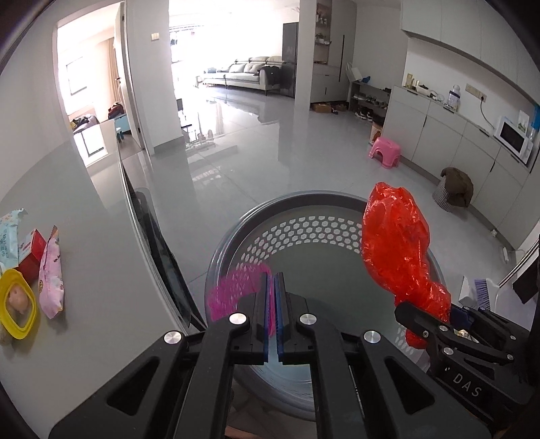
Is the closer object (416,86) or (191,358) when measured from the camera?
(191,358)

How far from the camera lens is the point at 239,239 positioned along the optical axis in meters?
0.219

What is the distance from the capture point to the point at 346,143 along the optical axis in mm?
2134

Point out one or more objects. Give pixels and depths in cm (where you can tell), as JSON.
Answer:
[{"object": "pink stool", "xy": [385, 152], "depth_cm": 173.9}, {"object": "grey perforated basket", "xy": [236, 233], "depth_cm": 21.3}, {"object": "covered hamper", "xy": [454, 189]}, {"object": "red box", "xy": [32, 253]}, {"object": "yellow ring-shaped container", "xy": [17, 304]}, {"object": "pink shuttlecock", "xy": [233, 287]}]

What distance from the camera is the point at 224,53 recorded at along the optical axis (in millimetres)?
4450

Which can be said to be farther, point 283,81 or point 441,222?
point 283,81

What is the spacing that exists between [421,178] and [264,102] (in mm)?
2903

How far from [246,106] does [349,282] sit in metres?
3.592

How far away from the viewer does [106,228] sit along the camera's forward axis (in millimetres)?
192

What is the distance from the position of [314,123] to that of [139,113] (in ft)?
7.187

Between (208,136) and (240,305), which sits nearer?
(240,305)

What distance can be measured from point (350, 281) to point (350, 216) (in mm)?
110

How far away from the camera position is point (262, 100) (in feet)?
11.288

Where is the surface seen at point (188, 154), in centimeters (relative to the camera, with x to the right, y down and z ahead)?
(-82.5, -71.9, 188.3)

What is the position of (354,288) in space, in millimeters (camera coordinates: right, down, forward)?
(137, 101, 303)

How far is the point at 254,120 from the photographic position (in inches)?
101.32

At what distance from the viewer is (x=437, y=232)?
1192 millimetres

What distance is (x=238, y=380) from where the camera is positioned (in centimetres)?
11.9
